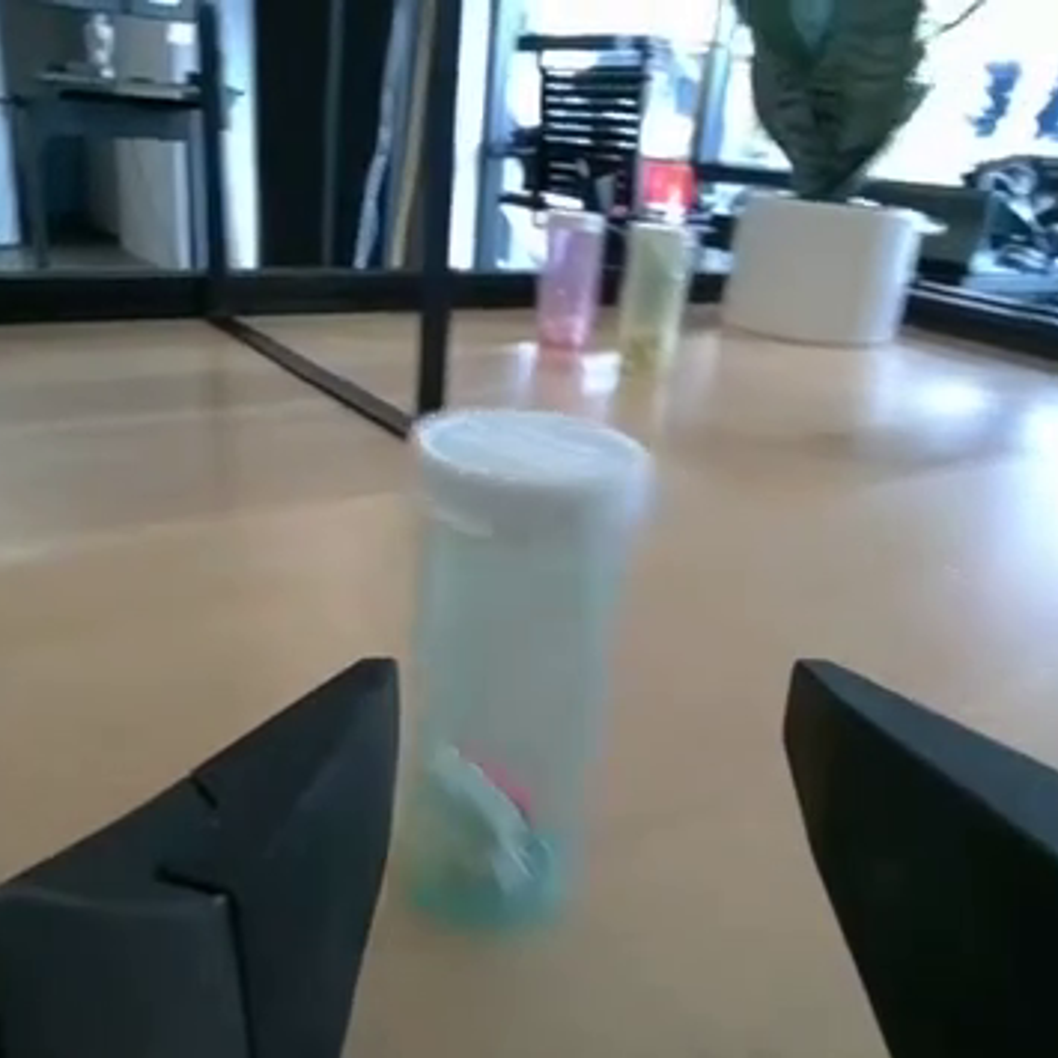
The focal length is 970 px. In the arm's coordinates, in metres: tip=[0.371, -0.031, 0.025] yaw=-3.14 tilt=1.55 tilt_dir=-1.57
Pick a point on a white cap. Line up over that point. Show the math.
White cap: at (531, 472)
Going straight down, the gripper lands at: (580, 713)
Gap right in the image ~ -0.010 m
Gap up in the image ~ 0.005 m
Image right, in the arm's axes = (cos(yaw), sin(yaw)) = (cos(-3.14), sin(-3.14)) = (-1.000, -0.002)
Image up, in the arm's axes = (-sin(yaw), cos(yaw)) = (0.002, -1.000)
Move = gap right * image right + gap up * image up = -0.010 * (-1.000, -0.002) + 0.005 * (0.002, -1.000) = (0.010, -0.005) m
Target = tip + move = (0.371, -0.031) + (0.010, -0.005) = (0.381, -0.036) m
Length of the move = sqrt(0.010**2 + (-0.005)**2) = 0.011 m
Lined up to begin with (within 0.02 m)? 0.011 < 0.02, so yes
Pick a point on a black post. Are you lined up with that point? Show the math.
Black post: at (439, 159)
Going straight down, the gripper lands at: (580, 713)
Gap right in the image ~ -0.036 m
Gap up in the image ~ 0.195 m
Image right, in the arm's axes = (cos(yaw), sin(yaw)) = (cos(-3.14), sin(-3.14)) = (-1.000, -0.002)
Image up, in the arm's axes = (-sin(yaw), cos(yaw)) = (0.002, -1.000)
Move = gap right * image right + gap up * image up = -0.036 * (-1.000, -0.002) + 0.195 * (0.002, -1.000) = (0.036, -0.195) m
Target = tip + move = (0.371, -0.031) + (0.036, -0.195) = (0.407, -0.226) m
Length of the move = sqrt(0.036**2 + (-0.195)**2) = 0.198 m
Lined up (within 0.02 m)? 0.198 >= 0.02, so no
